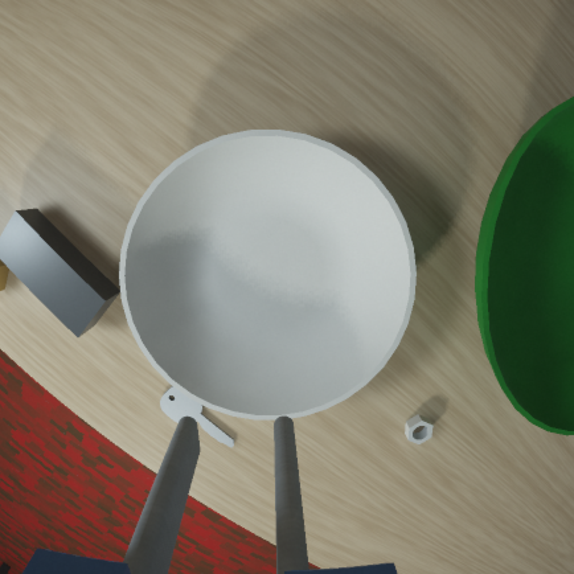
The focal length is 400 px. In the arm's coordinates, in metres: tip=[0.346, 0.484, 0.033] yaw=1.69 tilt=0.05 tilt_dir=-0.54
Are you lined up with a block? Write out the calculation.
Block: at (54, 270)
Going straight down, the gripper lands at: (261, 309)
Offset right in the image ≈ -0.112 m
Offset up in the image ≈ 0.029 m
Image right, in the arm's axes = (cos(yaw), sin(yaw)) = (cos(1.69), sin(1.69)) = (-0.119, 0.993)
Image up, in the arm's axes = (-sin(yaw), cos(yaw)) = (-0.993, -0.119)
Move = offset right * image right + offset up * image up = -0.112 * (-0.119, 0.993) + 0.029 * (-0.993, -0.119) = (-0.015, -0.115) m
Target = tip + move = (0.346, 0.484) + (-0.015, -0.115) = (0.331, 0.369) m
Distance to move = sqrt((-0.015)^2 + (-0.115)^2) = 0.116 m
Lined up (within 0.02 m)? 0.116 >= 0.02, so no
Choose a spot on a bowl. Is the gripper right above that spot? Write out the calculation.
Bowl: at (267, 274)
Going straight down, the gripper lands at: (261, 309)
Offset right in the image ≈ 0.003 m
Offset up in the image ≈ 0.019 m
Image right, in the arm's axes = (cos(yaw), sin(yaw)) = (cos(1.69), sin(1.69)) = (-0.119, 0.993)
Image up, in the arm's axes = (-sin(yaw), cos(yaw)) = (-0.993, -0.119)
Move = offset right * image right + offset up * image up = 0.003 * (-0.119, 0.993) + 0.019 * (-0.993, -0.119) = (-0.019, 0.001) m
Target = tip + move = (0.346, 0.484) + (-0.019, 0.001) = (0.327, 0.485) m
Distance to move = sqrt((-0.019)^2 + 0.001^2) = 0.019 m
Lined up (within 0.02 m)? 0.019 < 0.02, so yes
